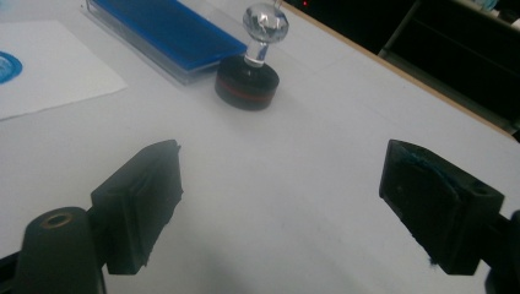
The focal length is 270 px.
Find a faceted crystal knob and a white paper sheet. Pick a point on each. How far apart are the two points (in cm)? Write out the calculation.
Faceted crystal knob: at (266, 23), depth ≈ 18.7 cm
White paper sheet: at (65, 76), depth ≈ 18.6 cm
Gap across the image ≈ 14.6 cm
Depth gap = 18.7 - 18.6 = 0.1 cm
Distance = √(gap across the image² + depth gap²) = √(14.6² + 0.1²) = 14.6 cm
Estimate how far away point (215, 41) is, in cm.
25.8
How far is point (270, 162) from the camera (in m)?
0.19
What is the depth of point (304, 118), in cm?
24.2
